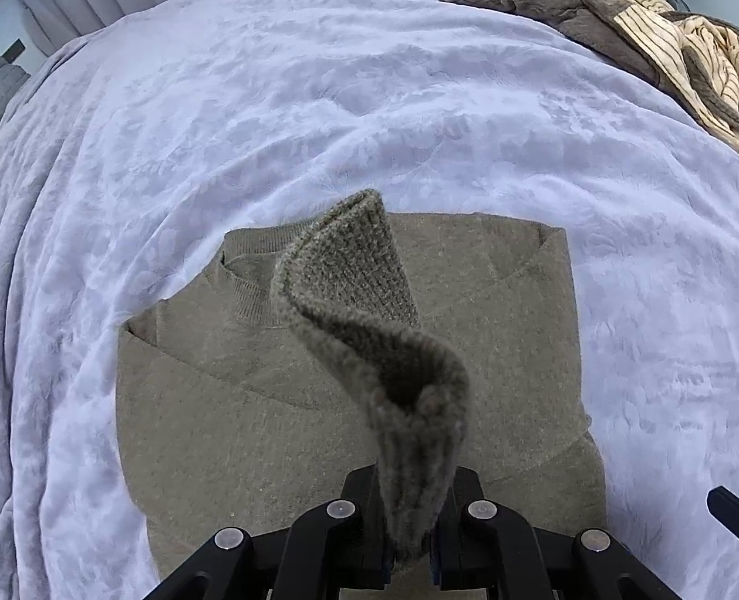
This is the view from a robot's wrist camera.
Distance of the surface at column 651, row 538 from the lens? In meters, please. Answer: around 0.175 meters
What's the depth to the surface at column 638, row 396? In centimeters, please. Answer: around 22.3 centimeters
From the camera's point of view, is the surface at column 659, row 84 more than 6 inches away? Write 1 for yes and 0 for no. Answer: 1
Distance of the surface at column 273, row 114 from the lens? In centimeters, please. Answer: around 37.4 centimeters
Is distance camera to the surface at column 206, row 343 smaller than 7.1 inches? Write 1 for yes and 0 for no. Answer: 0
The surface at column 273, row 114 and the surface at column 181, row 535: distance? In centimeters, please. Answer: around 43.9 centimeters
